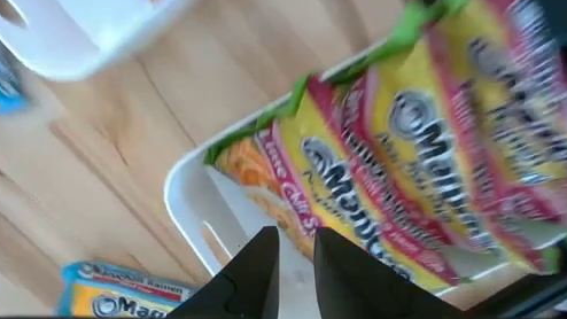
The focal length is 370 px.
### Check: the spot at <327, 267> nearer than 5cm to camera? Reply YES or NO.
NO

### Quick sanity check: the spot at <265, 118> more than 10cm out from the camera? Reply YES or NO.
YES

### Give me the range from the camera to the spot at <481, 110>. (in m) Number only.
0.173

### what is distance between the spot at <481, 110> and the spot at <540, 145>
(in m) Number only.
0.029

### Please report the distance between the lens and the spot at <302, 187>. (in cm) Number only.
19.8

